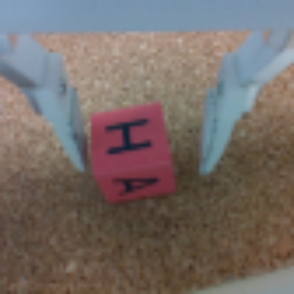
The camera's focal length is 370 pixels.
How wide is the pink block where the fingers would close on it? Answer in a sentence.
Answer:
It's about 3.4 cm across.
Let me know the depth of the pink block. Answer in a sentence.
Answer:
Its depth is about 16.0 cm.
